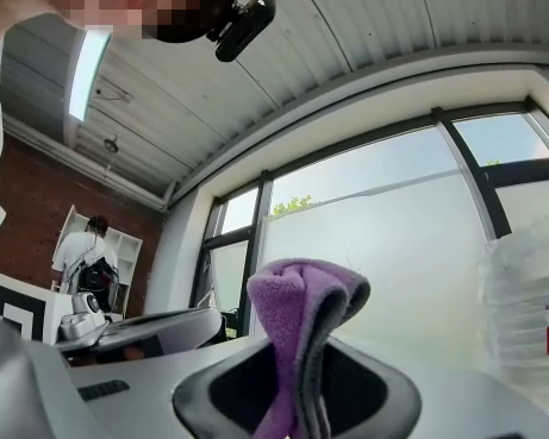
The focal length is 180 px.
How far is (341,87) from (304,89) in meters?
0.372

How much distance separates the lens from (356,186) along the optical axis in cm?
121.1

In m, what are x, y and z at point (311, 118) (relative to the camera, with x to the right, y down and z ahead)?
(0.280, -0.829, 1.376)

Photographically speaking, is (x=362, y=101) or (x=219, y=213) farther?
(x=219, y=213)

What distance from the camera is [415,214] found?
85.6 centimetres

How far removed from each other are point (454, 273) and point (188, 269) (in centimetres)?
236.2

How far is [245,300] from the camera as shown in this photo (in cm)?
131.5

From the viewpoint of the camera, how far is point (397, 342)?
63.3 centimetres

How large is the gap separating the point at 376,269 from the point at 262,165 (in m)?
1.486

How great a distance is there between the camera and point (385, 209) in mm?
993

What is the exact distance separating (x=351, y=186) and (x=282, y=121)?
827 millimetres

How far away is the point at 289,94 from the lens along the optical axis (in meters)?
1.467

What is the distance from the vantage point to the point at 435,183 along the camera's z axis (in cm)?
83.8

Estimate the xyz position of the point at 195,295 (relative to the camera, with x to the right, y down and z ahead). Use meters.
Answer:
(-0.933, 0.854, 1.904)

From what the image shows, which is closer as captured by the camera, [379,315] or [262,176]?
[379,315]

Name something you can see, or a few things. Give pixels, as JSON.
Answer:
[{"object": "cloth", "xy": [299, 305]}]

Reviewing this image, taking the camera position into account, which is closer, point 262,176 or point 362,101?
point 362,101

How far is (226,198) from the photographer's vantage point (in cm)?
240.9
